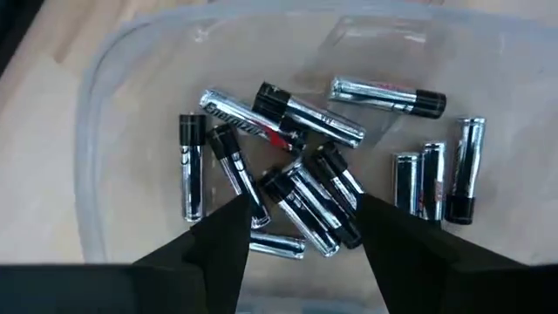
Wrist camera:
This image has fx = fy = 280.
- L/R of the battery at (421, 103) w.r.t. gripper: Right
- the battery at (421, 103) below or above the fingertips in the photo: Above
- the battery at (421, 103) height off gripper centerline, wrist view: Up: 38 millimetres
